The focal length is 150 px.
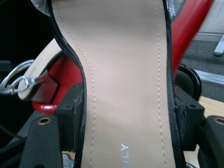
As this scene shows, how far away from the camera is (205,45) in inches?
57.77

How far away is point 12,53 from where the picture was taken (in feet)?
3.64

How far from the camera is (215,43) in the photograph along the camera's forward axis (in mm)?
1433

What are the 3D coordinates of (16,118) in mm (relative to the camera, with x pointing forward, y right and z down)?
(1288, -822, 292)

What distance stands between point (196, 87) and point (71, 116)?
1.065 ft

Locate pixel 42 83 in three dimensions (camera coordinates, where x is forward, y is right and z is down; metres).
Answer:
(0.266, -0.123, -0.001)

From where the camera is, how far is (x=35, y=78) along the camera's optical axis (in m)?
0.24

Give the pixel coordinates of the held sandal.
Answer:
[126,87]

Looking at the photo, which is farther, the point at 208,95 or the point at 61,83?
the point at 208,95

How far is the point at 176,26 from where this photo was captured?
0.18 meters

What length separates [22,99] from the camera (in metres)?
0.26

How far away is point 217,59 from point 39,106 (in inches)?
59.03

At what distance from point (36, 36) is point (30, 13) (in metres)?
0.17

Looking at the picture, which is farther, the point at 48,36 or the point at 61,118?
the point at 48,36

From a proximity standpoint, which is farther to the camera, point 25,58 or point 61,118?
point 25,58

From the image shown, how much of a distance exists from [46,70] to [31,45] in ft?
3.71

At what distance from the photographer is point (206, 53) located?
1405 mm

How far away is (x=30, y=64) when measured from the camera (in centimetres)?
29.1
